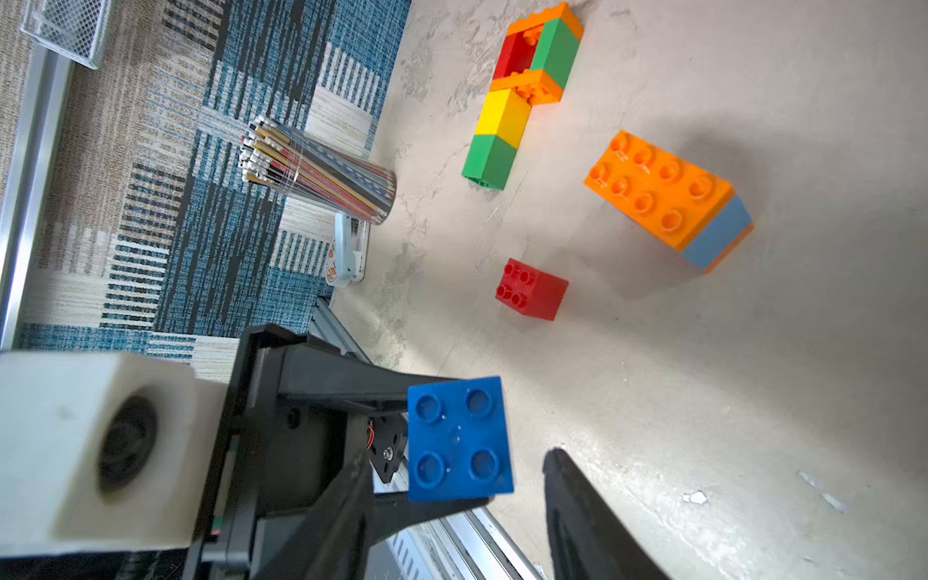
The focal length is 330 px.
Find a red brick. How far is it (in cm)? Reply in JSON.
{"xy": [533, 290], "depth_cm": 23.2}
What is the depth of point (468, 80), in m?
0.398
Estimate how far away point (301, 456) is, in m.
0.138
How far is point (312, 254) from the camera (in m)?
0.659
